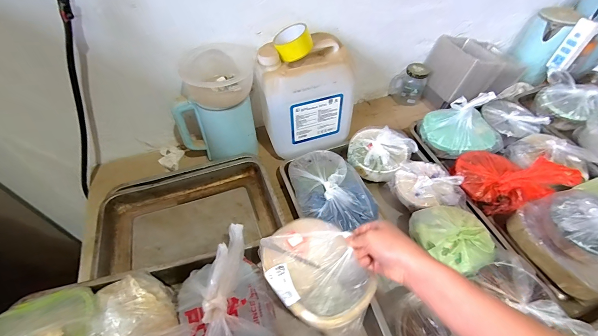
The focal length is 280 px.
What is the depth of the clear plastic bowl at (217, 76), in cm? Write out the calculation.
Opposite edges: (178, 71), (253, 71)
True size ≈ 18.4 cm
Size in the image = 253 - 178 = 75 px
Distance from the camera = focal length × true size / size in the image = 280 × 18.4 / 75 = 68.7 cm
